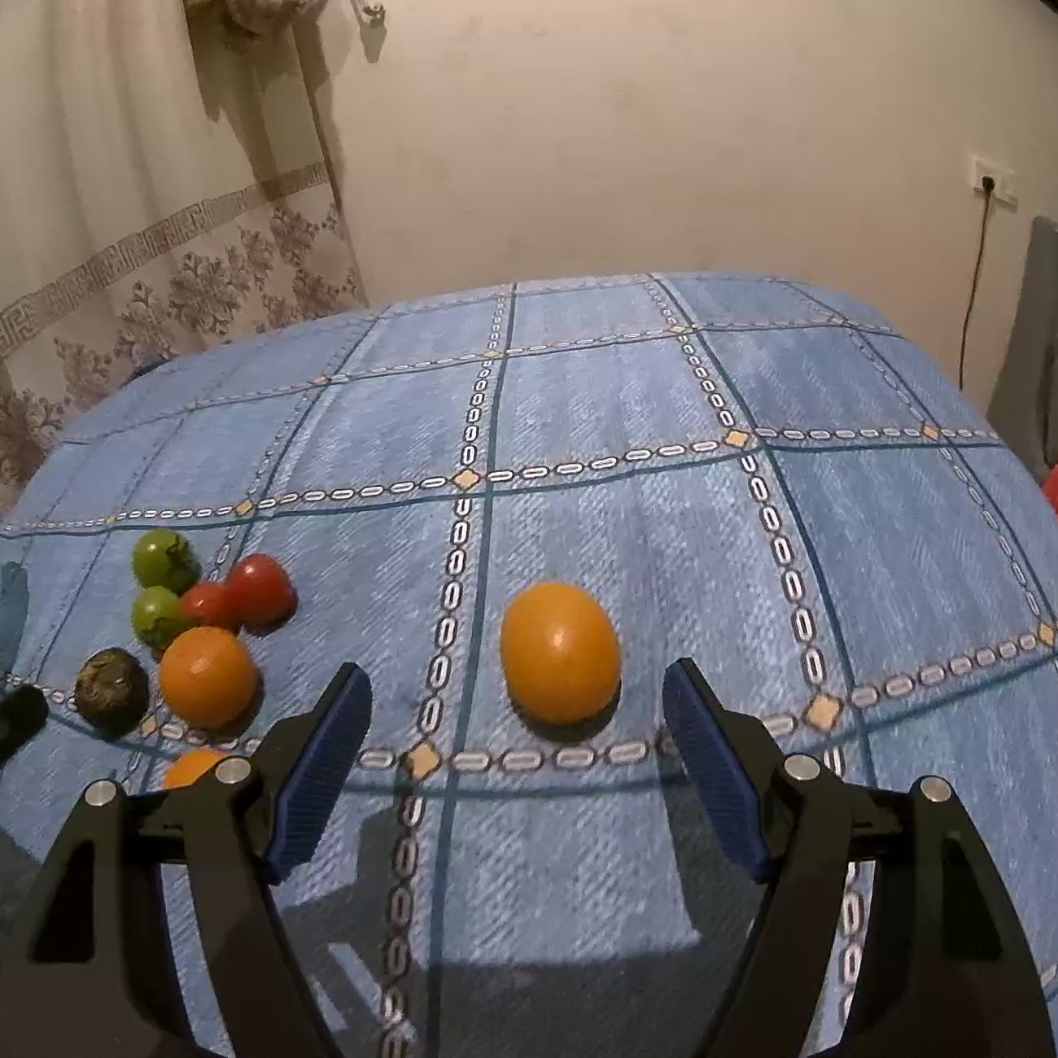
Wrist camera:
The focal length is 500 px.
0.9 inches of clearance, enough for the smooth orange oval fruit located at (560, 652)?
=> No
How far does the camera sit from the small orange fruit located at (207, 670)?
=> 5.8 inches
